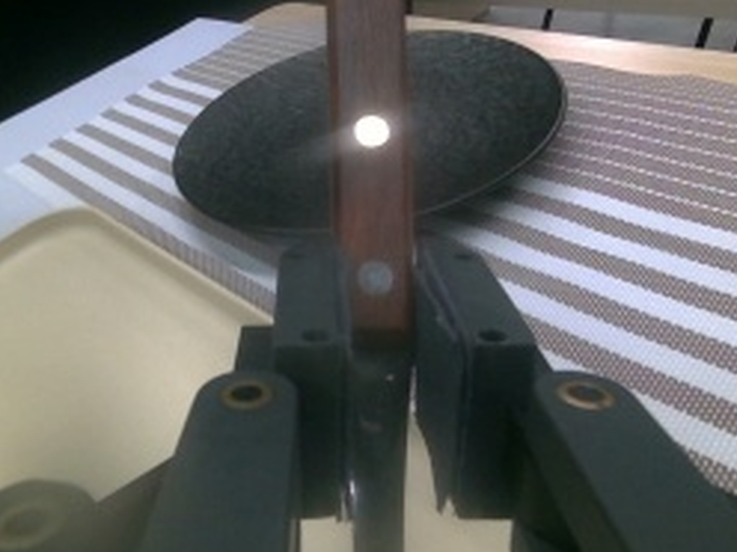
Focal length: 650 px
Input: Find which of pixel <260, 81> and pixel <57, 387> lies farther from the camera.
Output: pixel <260, 81>
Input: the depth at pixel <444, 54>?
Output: 15.3 inches
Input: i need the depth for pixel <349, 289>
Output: 3.5 inches
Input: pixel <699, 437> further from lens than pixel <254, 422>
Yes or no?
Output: yes
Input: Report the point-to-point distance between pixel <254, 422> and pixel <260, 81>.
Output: 14.7 inches
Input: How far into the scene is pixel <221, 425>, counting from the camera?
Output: 2.5 inches
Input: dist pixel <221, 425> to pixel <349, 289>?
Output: 1.2 inches
